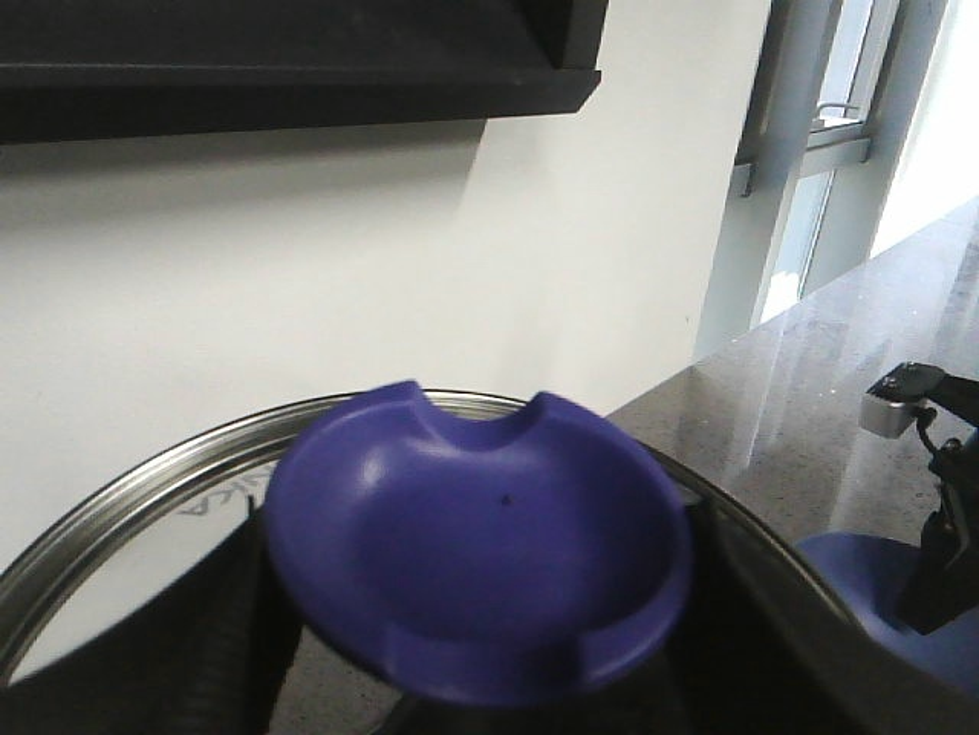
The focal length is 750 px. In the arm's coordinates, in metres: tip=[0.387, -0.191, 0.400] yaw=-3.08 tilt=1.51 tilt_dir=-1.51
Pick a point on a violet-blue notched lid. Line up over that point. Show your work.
Violet-blue notched lid: pixel (500, 562)
Spot straight below the gripper: (487, 551)
Error right in the picture ≈ 0.002 m
Error up in the picture ≈ -0.005 m
Picture right, in the arm's axes = (cos(yaw), sin(yaw)) = (cos(-3.08), sin(-3.08)) = (-0.998, -0.062)
Picture up, in the arm's axes = (-sin(yaw), cos(yaw)) = (0.062, -0.998)
Move = error right * picture right + error up * picture up = 0.002 * (-0.998, -0.062) + (-0.005) * (0.062, -0.998) = (-0.002, 0.005) m
Goal = tip + move = (0.387, -0.191) + (-0.002, 0.005) = (0.385, -0.186) m
Length of the move = sqrt((-0.002)^2 + 0.005^2) = 0.005 m
Lined up already (within 0.02 m)? 0.005 < 0.02, so yes
